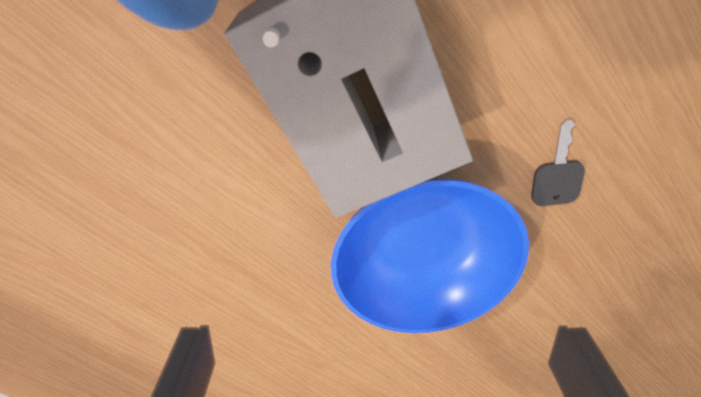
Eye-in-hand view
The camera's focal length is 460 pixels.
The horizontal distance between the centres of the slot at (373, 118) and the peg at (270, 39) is 5.3 centimeters.
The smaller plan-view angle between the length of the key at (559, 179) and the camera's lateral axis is 85 deg.
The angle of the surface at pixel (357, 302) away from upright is 23 deg.
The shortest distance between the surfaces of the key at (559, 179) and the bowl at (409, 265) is 2.4 centimeters.
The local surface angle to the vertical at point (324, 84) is 90 deg.
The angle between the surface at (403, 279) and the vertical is 62 deg.
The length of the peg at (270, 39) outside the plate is 0.6 centimeters.
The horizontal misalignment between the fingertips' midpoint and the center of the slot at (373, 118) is 2.2 centimeters.
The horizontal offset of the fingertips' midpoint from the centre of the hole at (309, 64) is 4.8 centimeters.
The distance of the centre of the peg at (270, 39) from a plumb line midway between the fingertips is 6.5 centimeters.
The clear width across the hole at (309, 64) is 1.0 centimeters.
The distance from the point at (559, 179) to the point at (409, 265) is 10.1 centimeters.
